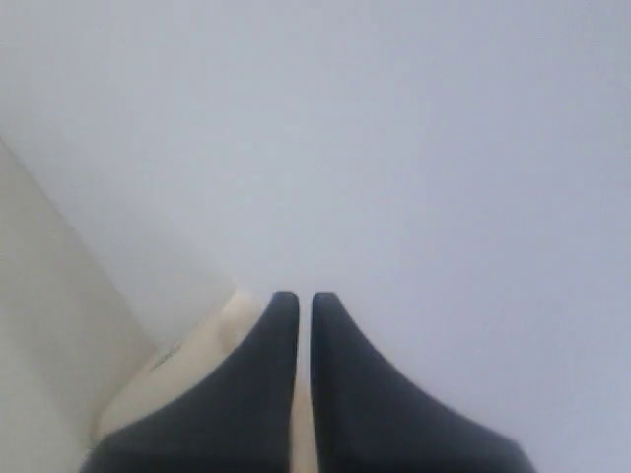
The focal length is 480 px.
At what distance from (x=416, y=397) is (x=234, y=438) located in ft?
0.10

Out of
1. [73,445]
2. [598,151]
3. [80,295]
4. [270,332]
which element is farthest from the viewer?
[80,295]

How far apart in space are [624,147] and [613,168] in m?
0.02

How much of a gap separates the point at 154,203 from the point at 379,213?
30.2 centimetres

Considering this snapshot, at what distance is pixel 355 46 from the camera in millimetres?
596

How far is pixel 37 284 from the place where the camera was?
53.2 cm

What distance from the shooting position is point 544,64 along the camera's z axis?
51.1 centimetres

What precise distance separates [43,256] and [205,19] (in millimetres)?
353

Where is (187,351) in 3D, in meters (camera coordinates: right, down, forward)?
(-0.124, 0.135, 0.481)

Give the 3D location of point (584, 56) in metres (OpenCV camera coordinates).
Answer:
(0.275, -0.161, 0.499)

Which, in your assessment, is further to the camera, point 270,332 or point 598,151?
point 598,151

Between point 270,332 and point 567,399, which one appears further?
point 567,399

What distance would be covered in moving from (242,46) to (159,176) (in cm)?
20.3

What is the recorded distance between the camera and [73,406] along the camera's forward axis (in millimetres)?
467

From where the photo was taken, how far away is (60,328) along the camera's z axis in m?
0.52

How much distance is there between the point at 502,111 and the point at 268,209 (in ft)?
1.02

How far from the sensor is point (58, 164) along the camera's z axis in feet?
2.12

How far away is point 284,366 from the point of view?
0.276 feet

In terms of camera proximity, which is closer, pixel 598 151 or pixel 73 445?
pixel 73 445

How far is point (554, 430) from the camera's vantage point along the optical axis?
0.65 meters

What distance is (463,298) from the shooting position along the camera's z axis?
64.0 cm

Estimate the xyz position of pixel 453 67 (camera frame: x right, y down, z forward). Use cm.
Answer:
(15.9, -16.8, 55.6)

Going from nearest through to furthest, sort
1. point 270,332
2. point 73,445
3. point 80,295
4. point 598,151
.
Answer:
point 270,332 < point 73,445 < point 598,151 < point 80,295
